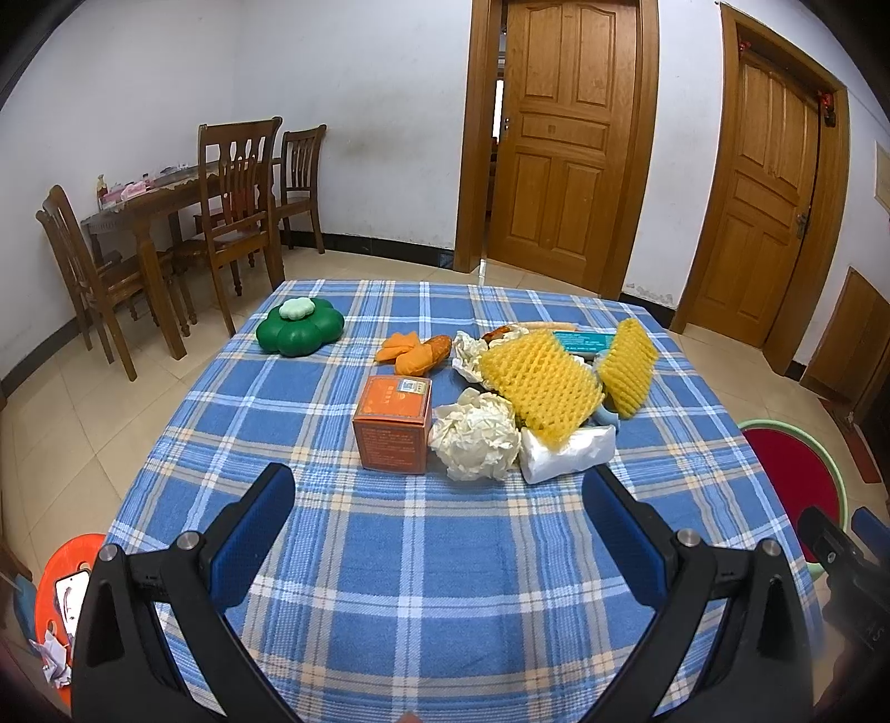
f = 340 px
is the orange box thinner than 79 millimeters across
True or false? true
how far apart the orange box located at (x=390, y=420) and the green flower-shaped container located at (x=301, y=337)
Reply in plain English. Straight-line distance, the orange box located at (x=390, y=420) to the green flower-shaped container located at (x=301, y=337): 170 millimeters.
How far is the green flower-shaped container from where the picture was taken? Reply in plain English. The green flower-shaped container is at a depth of 314 millimeters.
